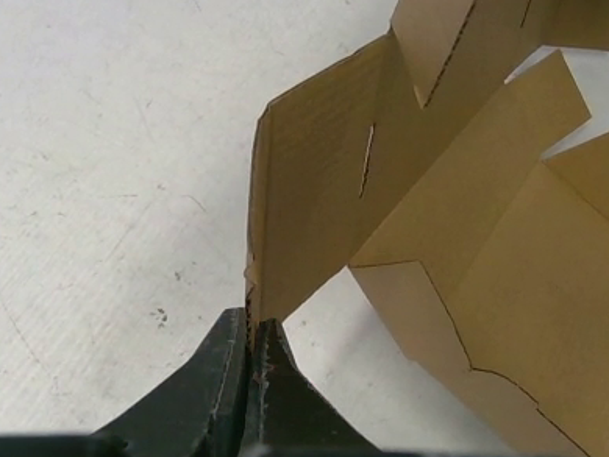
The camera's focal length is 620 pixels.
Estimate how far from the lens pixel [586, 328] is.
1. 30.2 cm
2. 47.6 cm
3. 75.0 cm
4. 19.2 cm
1. 30.2 cm
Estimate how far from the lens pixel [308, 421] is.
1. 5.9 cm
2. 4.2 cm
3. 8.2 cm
3. 8.2 cm
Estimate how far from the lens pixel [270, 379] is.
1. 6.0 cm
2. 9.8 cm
2. 9.8 cm
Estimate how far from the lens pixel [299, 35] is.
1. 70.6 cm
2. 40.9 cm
2. 40.9 cm
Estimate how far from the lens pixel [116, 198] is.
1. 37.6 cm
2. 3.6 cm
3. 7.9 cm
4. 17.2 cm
1. 37.6 cm
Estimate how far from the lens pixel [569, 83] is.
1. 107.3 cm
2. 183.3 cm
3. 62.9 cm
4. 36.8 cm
4. 36.8 cm
